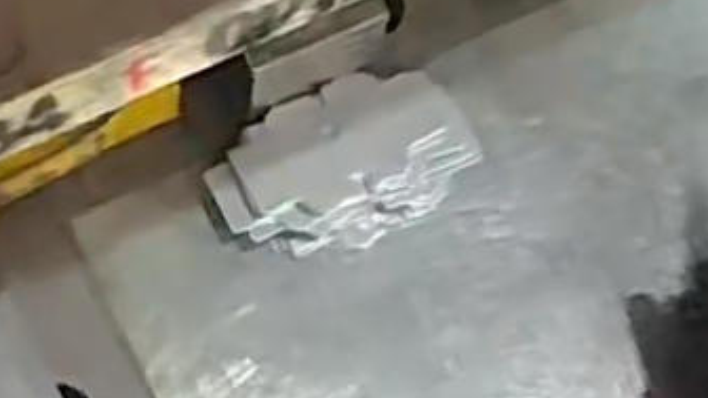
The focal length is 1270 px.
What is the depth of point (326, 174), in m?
0.64
